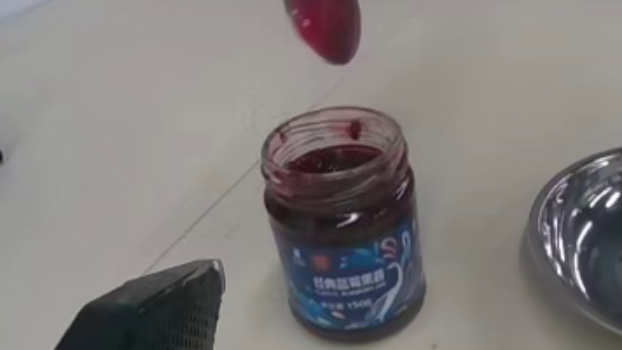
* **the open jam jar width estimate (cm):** 5.2
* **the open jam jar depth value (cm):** 23.2
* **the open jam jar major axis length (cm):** 8.8
